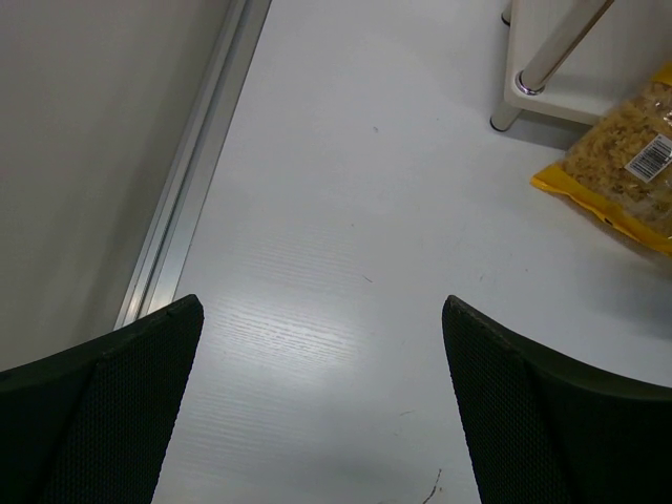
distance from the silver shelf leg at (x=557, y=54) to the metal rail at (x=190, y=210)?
Approx. 36.7 cm
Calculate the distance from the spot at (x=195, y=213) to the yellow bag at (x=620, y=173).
Approx. 41.4 cm
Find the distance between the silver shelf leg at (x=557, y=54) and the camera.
Approx. 35.6 cm
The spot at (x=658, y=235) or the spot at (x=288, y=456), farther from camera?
The spot at (x=658, y=235)
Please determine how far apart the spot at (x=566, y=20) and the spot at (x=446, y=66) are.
Approx. 16.8 cm
